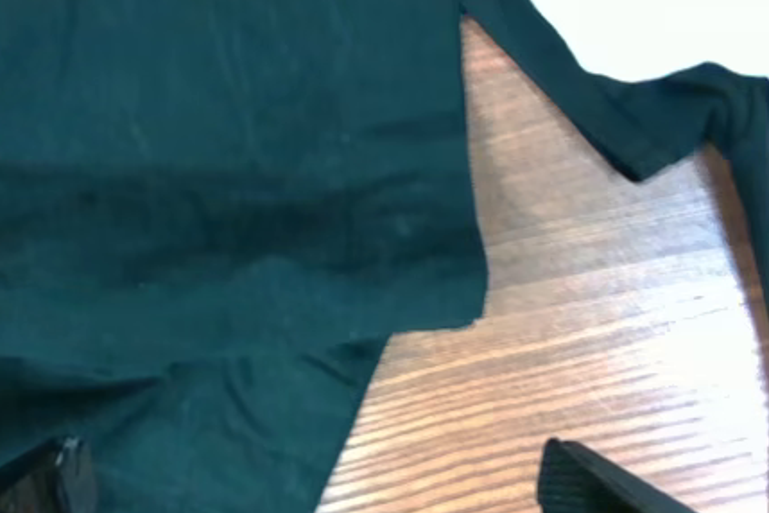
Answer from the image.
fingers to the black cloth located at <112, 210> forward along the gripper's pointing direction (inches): 6.8
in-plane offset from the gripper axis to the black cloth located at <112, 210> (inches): 3.7 left; 0.8 down
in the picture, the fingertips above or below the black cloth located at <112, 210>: below
